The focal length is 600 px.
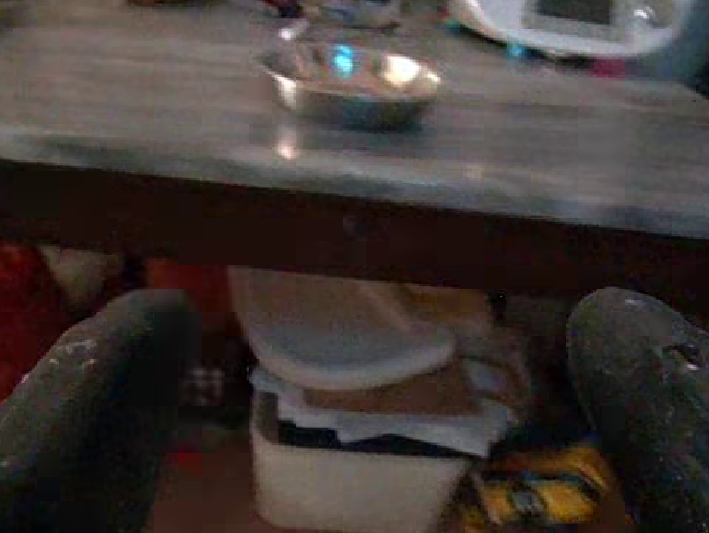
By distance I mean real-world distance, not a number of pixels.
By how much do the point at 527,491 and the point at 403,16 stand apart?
67.9cm

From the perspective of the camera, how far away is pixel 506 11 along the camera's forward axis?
2.305 feet

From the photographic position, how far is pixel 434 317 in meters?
0.912

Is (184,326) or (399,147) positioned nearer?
(184,326)

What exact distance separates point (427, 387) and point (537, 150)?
469 mm

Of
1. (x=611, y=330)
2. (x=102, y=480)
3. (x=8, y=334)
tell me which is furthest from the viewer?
(x=8, y=334)

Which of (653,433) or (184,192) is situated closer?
(653,433)

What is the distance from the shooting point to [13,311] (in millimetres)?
573

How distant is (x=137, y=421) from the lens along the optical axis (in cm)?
7.6

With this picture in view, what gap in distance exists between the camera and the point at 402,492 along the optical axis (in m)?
0.830

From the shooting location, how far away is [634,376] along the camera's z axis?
80 millimetres

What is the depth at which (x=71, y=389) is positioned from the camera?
2.64 inches

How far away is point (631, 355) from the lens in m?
0.082

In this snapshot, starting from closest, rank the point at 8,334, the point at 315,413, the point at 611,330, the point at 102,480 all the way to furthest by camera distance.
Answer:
the point at 102,480 → the point at 611,330 → the point at 8,334 → the point at 315,413

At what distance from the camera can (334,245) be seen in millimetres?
397

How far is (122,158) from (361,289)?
0.613 m

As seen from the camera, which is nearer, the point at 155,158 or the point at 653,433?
the point at 653,433

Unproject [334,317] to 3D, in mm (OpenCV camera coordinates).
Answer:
(-28, 74, 872)

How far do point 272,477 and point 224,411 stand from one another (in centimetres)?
22.0

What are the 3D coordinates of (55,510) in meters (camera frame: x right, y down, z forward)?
(-0.030, 0.025, 0.060)

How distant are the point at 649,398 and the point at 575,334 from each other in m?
0.025

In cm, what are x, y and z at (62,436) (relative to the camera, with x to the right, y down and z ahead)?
(-3.1, 1.8, 6.3)
